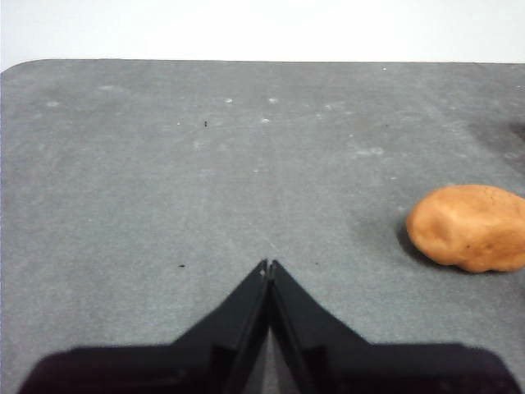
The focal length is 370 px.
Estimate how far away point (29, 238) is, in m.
0.294
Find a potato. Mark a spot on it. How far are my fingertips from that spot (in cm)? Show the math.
Where the fingertips would meet: pixel (268, 272), depth ≈ 13.3 cm
Potato: pixel (469, 228), depth ≈ 24.4 cm
Forward = object depth - fingertip depth = 24.4 - 13.3 = 11.1 cm
Right of the fingertips ≈ 13.1 cm
Down from the fingertips ≈ -0.7 cm
Total distance = sqrt(forward^2 + right^2 + down^2) = sqrt(11.1^2 + 13.1^2 + (-0.7)^2) = 17.2 cm
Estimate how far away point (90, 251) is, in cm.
28.4
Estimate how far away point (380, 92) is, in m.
0.580
